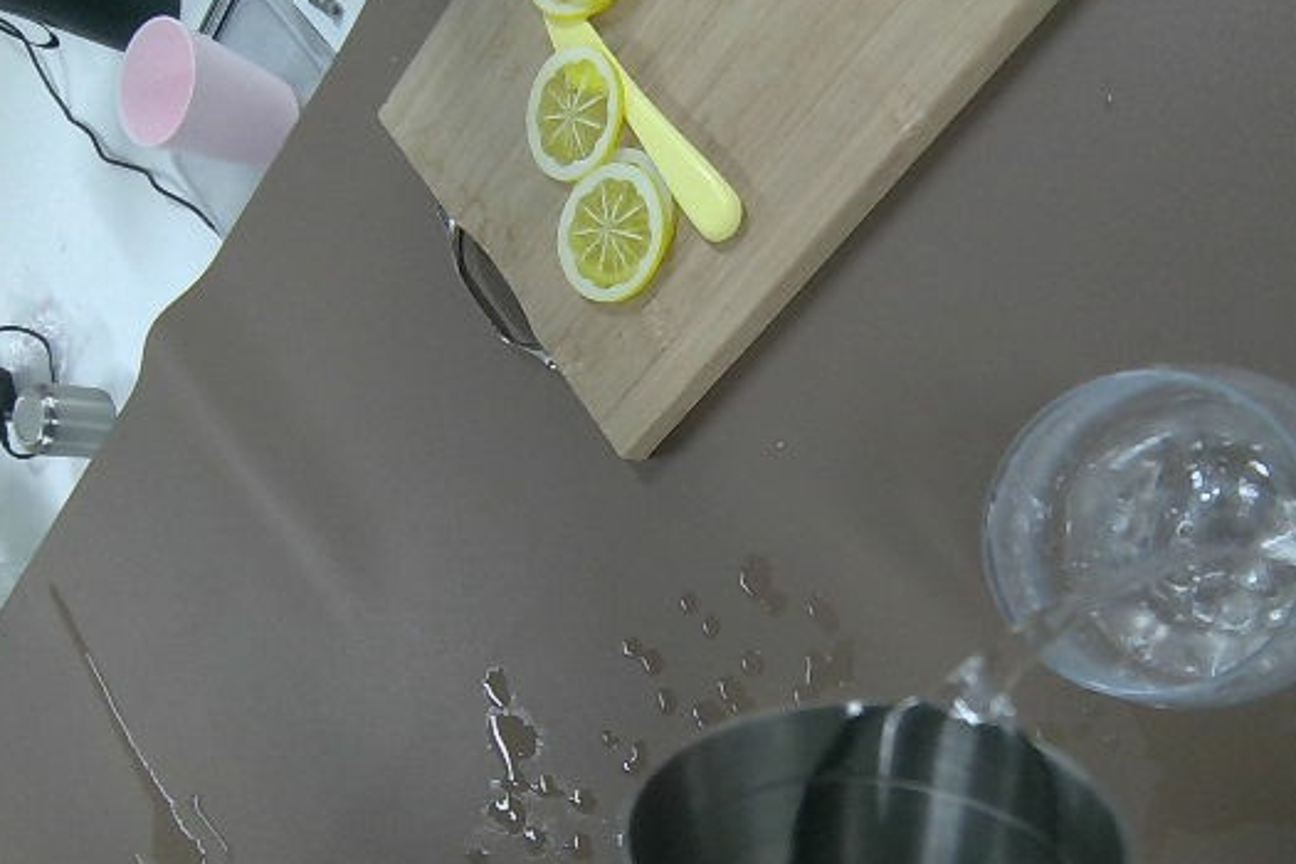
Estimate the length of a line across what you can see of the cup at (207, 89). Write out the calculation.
Real size ≈ 6.6 cm
Endpoints: (176, 149), (229, 51)
Size in the image = √((229 - 176)² + (149 - 51)²) = 111 px
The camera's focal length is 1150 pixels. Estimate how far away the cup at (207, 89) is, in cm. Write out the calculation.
Distance from the camera = focal length × real size / size in the image = 1150 × 6.6 / 111 = 68.4 cm
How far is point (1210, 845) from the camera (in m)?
0.396
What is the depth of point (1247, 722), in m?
0.389
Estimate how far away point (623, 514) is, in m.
0.524
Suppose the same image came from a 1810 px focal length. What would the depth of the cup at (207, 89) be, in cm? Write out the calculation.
Distance from the camera = focal length × real size / size in the image = 1810 × 6.6 / 111 = 107.6 cm
